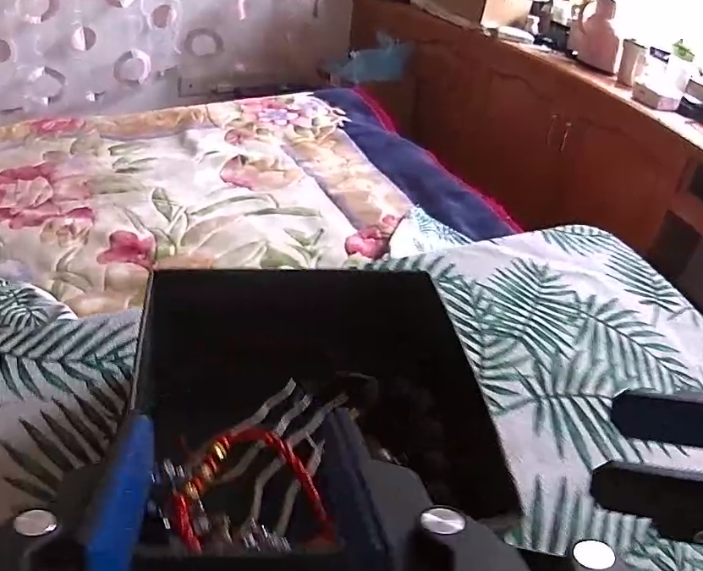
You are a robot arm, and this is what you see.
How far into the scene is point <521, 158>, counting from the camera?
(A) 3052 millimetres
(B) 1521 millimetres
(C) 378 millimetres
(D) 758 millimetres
(B) 1521 millimetres
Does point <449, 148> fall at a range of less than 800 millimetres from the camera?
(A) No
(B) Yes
(A) No
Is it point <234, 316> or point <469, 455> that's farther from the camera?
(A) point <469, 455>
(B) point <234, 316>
(B) point <234, 316>
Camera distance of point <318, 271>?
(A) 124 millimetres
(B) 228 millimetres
(B) 228 millimetres
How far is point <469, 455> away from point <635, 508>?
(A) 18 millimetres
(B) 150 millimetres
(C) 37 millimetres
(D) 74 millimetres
(D) 74 millimetres
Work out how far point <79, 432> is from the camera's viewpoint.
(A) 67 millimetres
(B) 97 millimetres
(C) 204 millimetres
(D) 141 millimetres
(C) 204 millimetres
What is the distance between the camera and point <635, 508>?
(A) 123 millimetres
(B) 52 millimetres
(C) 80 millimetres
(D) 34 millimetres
(A) 123 millimetres
